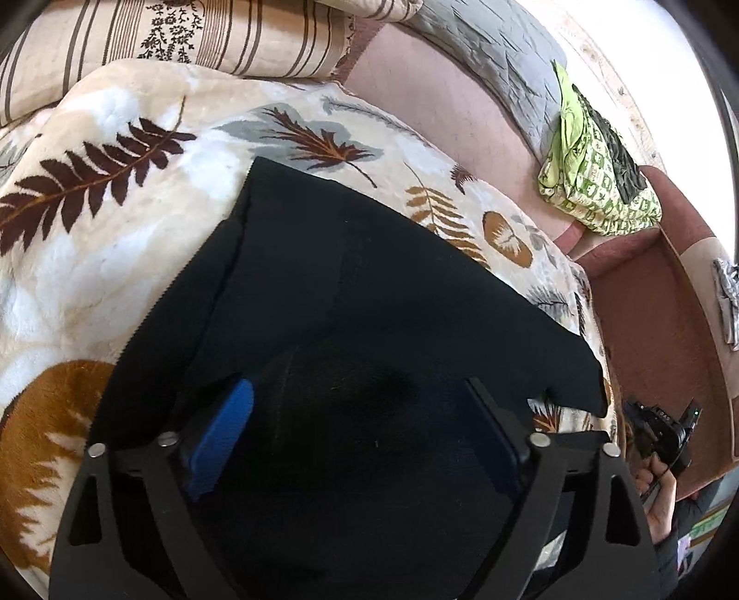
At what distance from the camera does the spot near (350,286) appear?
Roughly 15.7 centimeters.
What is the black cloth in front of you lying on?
A cream patterned blanket
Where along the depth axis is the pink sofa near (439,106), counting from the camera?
Roughly 43.7 centimeters.
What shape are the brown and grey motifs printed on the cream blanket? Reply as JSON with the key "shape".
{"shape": "leaf"}
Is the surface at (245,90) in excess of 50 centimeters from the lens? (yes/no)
No.
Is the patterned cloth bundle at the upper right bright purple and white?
No, that bundle is green and white, with a dark part.
